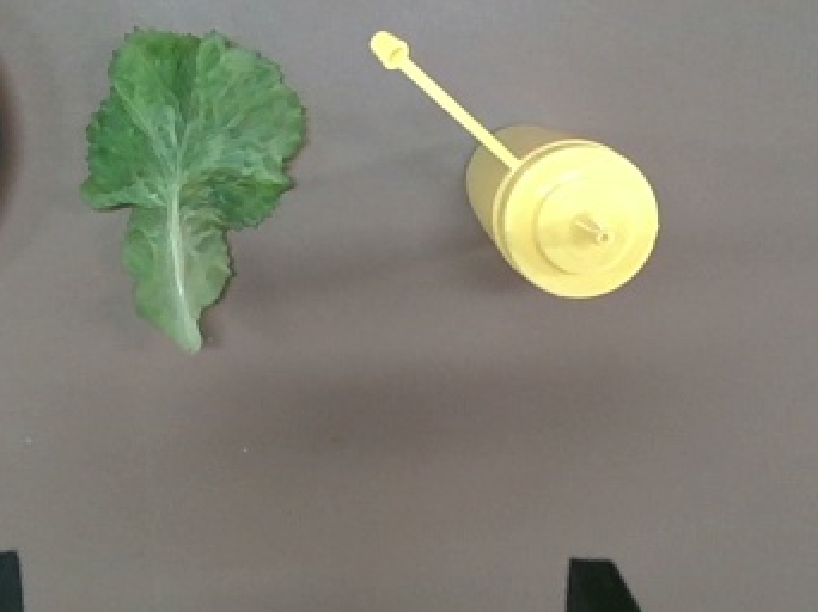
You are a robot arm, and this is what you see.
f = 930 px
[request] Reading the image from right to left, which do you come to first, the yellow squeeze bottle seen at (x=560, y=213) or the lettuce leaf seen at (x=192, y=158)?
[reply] the yellow squeeze bottle
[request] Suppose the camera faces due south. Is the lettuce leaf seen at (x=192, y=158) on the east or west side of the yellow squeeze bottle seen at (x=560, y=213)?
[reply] east
